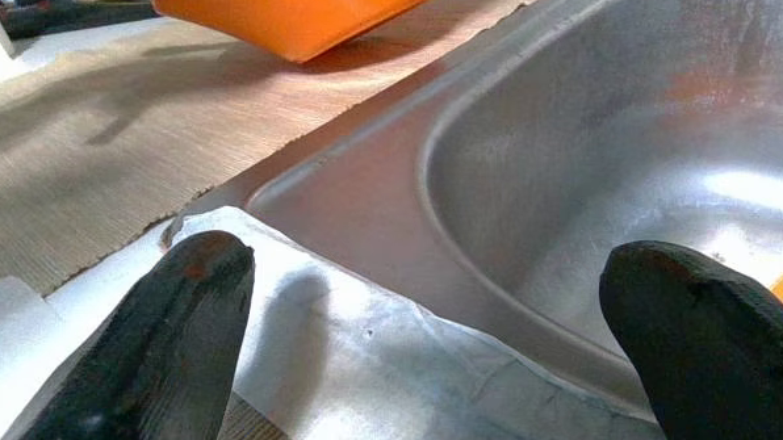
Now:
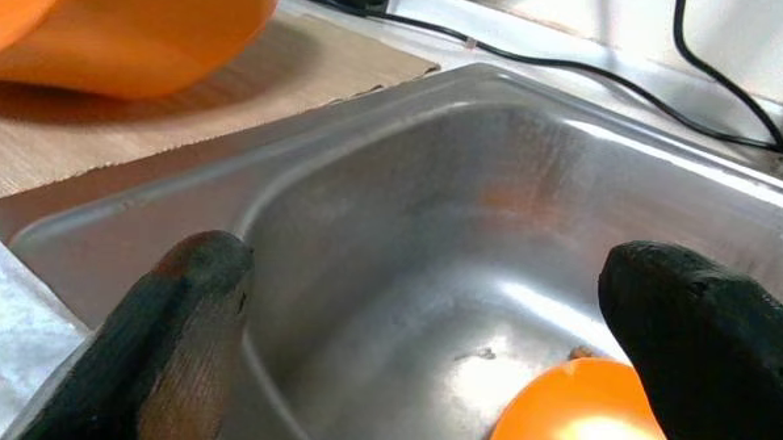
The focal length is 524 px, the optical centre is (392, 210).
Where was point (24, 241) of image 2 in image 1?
[255, 204]
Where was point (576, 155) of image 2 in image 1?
[780, 4]
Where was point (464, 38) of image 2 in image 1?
out of view
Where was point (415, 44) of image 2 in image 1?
out of view
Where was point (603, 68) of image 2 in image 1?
out of view
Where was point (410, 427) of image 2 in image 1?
hidden
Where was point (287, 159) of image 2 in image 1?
[449, 92]
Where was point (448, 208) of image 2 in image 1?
[630, 112]
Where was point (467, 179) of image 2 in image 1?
[644, 74]
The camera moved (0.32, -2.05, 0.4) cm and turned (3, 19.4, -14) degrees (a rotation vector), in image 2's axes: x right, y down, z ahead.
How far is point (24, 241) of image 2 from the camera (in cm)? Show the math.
Same point in image 1: (255, 204)
Lens distortion: small
Without the rotation = (255, 204) rotated by (-3, -19.4, 14) degrees = (43, 170)
Shift in y = 170 − 241 = -71 px
Pixels from centre = 170 − 210 = -40 px
Depth = (focal length × move down − pixels from centre × move ahead) / shift = (524 × (-2.05) − (-40) × 0.4) / (-71) = (-1074.2 − (-16)) / (-71) = -1058.2 / (-71) = 14.9 cm
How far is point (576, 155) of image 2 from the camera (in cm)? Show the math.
Same point in image 1: (780, 4)
Lens distortion: small
Without the rotation = (780, 4) rotated by (-3, -19.4, 14) degrees = (578, 129)
Shift in y = 129 − 155 = -26 px
Pixels from centre = 129 − 210 = -81 px
Depth = (focal length × move down − pixels from centre × move ahead) / shift = (524 × (-2.05) − (-81) × 0.4) / (-26) = (-1074.2 − (-32.4)) / (-26) = -1041.8 / (-26) = 40.1 cm
